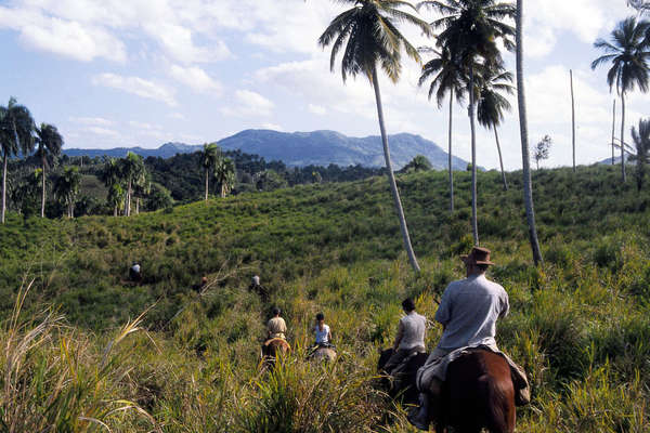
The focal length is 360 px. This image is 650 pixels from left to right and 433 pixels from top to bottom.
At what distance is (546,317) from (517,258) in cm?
913

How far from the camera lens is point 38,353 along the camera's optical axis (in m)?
3.29

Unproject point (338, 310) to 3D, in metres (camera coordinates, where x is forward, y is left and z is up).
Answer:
(10.95, -0.41, -2.84)

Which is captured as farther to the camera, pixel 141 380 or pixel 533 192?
pixel 533 192

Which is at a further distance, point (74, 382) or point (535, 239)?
point (535, 239)

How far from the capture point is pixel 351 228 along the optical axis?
27.6 meters

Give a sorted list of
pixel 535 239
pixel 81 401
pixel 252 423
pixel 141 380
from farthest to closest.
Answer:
pixel 535 239 > pixel 141 380 > pixel 252 423 > pixel 81 401

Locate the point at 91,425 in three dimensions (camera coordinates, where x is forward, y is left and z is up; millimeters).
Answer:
(2436, 1573, -1412)

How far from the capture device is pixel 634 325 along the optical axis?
208 inches

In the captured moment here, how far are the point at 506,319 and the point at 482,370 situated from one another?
3175mm

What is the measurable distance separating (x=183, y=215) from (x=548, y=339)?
127ft

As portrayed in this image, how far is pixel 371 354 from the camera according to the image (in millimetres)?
5773

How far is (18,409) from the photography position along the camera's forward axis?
2293 mm

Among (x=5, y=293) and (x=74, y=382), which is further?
(x=5, y=293)

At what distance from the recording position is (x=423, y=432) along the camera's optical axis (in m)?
3.89

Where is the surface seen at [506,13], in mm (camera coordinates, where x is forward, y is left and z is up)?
(19250, -9662, 10816)

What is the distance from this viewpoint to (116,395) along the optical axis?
125 inches

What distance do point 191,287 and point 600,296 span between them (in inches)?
721

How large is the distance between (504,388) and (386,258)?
1762 cm

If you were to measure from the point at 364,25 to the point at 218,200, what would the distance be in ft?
119

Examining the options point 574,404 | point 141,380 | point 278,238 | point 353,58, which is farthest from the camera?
point 278,238

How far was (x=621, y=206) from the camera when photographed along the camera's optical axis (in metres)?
19.7

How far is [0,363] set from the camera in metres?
2.78
